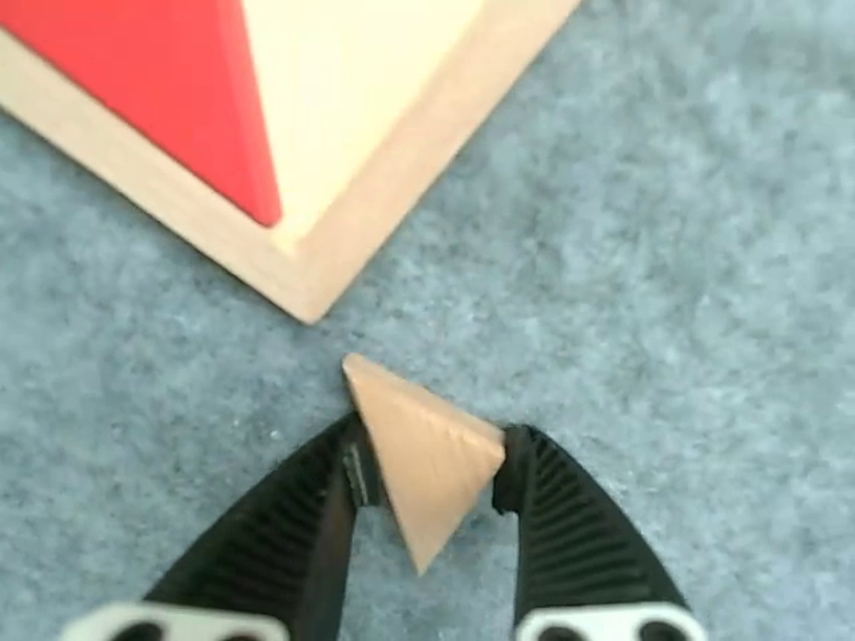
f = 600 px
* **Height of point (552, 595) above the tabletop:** 4.2 cm
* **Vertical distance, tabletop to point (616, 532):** 3.1 cm
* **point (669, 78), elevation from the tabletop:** 0.0 cm
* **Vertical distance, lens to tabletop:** 10.2 cm
